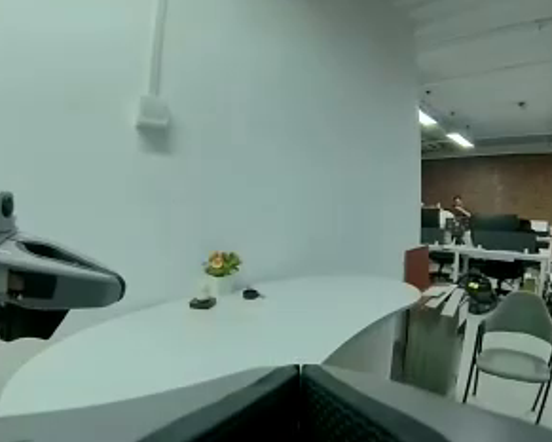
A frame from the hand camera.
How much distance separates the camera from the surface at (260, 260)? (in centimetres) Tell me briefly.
The camera is separated from the surface at (260, 260) by 109.6 centimetres.
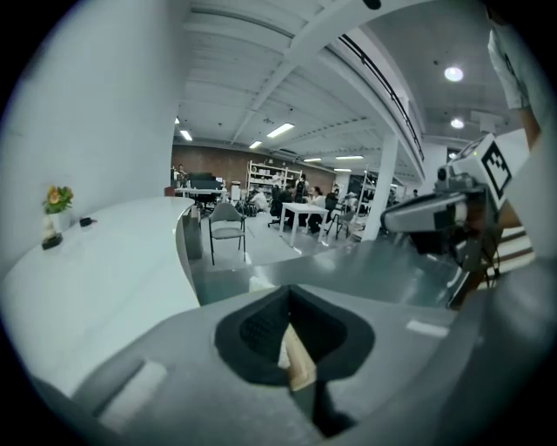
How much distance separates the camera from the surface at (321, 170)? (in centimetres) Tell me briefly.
The camera is separated from the surface at (321, 170) by 491.2 centimetres.
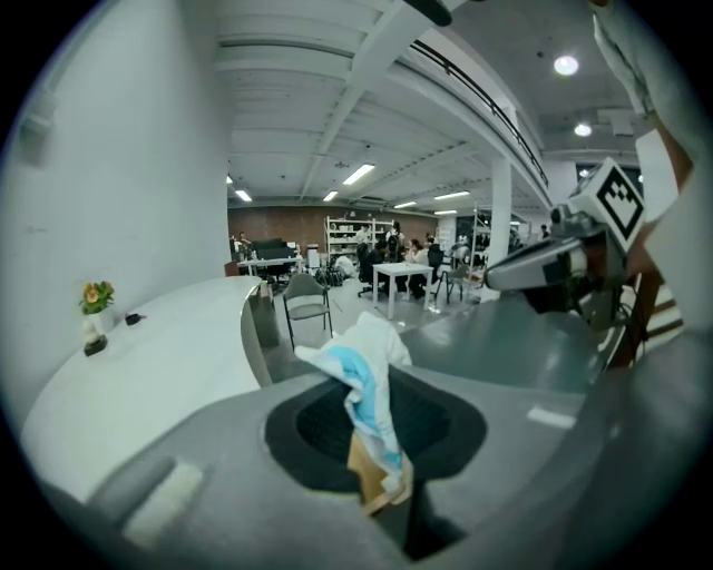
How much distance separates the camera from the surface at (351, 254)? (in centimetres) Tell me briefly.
The camera is separated from the surface at (351, 254) by 539.7 centimetres.
